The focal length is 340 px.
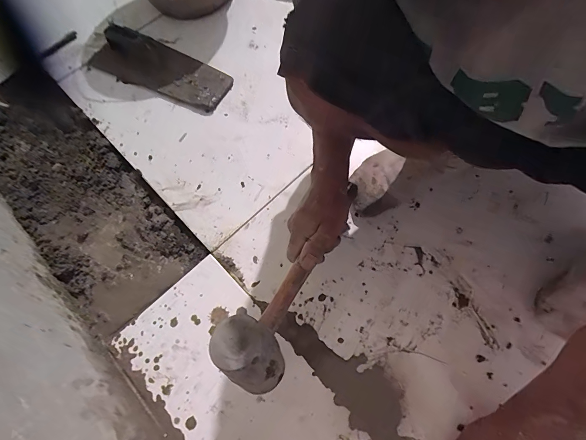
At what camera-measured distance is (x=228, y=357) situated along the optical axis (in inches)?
12.60

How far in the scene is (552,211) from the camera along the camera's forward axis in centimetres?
53.0

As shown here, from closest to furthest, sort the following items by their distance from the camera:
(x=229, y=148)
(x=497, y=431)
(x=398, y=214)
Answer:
(x=497, y=431) < (x=398, y=214) < (x=229, y=148)

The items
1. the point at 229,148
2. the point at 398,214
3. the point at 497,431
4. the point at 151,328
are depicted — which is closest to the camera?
the point at 497,431

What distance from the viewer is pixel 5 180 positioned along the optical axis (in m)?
0.600

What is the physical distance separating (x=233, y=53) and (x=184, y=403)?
617 millimetres

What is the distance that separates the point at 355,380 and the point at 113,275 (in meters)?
0.391

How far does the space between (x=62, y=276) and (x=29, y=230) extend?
4.58 inches

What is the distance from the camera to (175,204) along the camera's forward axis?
0.562 meters

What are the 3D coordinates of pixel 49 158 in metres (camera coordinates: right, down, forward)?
(-0.444, -0.112, 0.620)

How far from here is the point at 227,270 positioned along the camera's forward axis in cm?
51.8

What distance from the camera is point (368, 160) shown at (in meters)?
0.559

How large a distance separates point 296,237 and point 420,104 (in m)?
0.218

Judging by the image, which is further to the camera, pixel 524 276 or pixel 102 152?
pixel 102 152

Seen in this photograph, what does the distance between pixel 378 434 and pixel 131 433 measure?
0.296 metres

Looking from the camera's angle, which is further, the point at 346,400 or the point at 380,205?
the point at 380,205

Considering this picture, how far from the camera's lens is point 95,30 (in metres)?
0.711

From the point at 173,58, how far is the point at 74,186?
1.016 feet

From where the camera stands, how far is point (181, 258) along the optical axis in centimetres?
54.4

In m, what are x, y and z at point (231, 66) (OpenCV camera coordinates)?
(-0.119, -0.297, 0.660)

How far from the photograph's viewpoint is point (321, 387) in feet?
1.481

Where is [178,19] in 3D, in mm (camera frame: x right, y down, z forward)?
(-241, -420, 713)

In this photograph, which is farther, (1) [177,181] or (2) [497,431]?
(1) [177,181]
